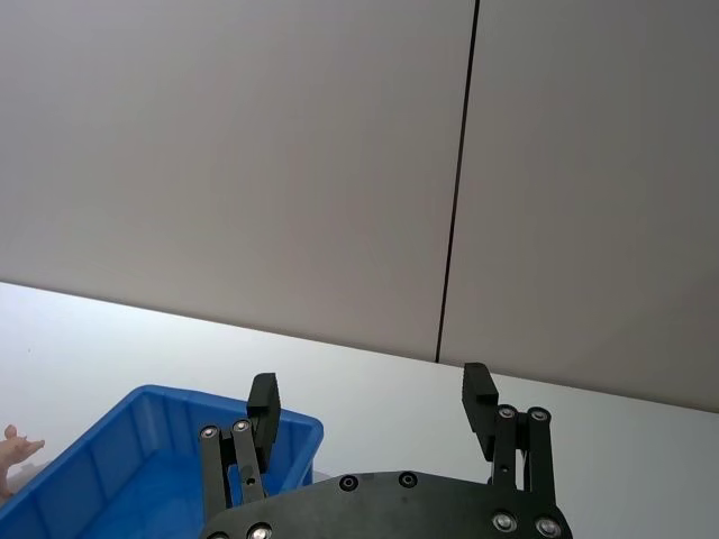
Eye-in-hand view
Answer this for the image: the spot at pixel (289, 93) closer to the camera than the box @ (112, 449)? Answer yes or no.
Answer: No
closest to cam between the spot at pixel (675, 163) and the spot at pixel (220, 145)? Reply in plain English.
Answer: Looks like the spot at pixel (675, 163).
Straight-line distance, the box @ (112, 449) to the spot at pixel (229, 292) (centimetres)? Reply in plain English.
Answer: Around 29.0 cm.
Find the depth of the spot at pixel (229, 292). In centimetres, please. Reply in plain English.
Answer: The spot at pixel (229, 292) sits about 62.7 cm away.
